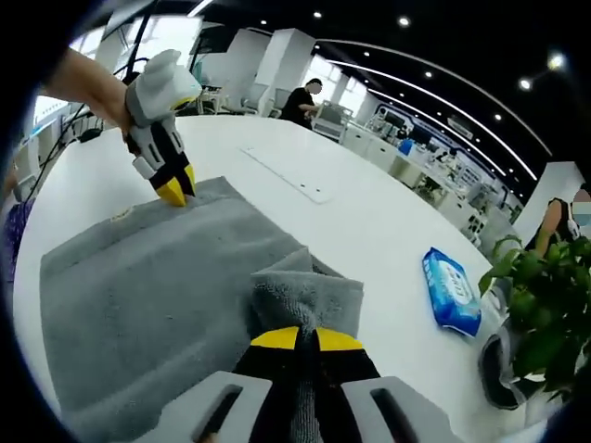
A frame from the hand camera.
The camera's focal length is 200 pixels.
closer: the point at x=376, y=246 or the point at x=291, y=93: the point at x=376, y=246
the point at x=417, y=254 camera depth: 33.1 cm
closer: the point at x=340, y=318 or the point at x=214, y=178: the point at x=340, y=318
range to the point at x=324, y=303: 11.7 cm
